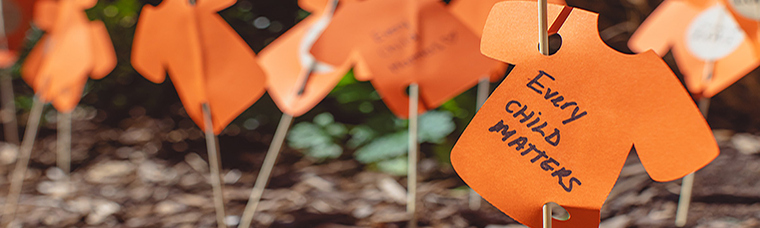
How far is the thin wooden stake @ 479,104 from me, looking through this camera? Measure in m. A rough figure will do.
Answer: 0.53 metres
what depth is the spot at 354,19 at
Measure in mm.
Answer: 393 millimetres
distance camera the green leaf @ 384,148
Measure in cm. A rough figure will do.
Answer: 68 centimetres
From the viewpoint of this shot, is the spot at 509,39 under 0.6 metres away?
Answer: yes
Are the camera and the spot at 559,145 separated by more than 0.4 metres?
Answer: no
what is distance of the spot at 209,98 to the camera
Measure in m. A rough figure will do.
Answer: 0.39 metres
